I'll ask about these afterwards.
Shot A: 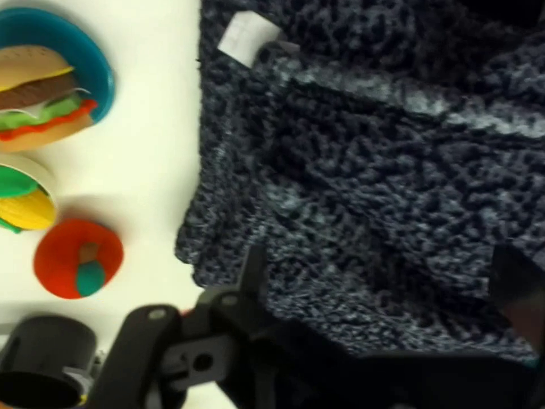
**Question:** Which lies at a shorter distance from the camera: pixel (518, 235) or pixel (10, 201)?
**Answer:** pixel (518, 235)

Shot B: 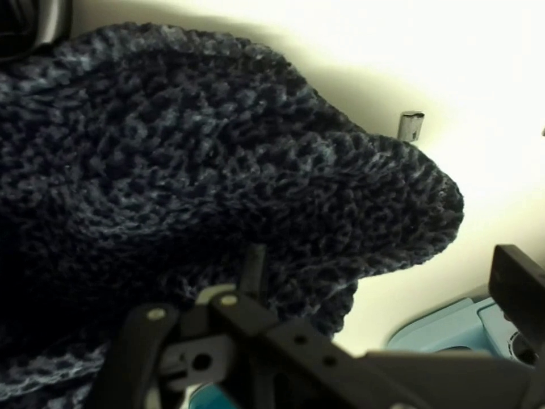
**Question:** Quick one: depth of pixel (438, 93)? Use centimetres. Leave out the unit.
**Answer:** 29.2

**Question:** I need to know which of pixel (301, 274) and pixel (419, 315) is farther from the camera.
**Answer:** pixel (419, 315)

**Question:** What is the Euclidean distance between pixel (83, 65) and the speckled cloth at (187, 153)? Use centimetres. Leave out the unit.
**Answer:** 6.6

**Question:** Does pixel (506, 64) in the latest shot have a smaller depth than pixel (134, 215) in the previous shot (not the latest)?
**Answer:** yes

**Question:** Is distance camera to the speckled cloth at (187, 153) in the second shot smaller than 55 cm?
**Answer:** yes

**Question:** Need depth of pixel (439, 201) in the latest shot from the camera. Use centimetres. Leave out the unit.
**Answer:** 26.4

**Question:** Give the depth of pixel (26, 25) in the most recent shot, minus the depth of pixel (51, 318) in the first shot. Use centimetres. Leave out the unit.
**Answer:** -35.4

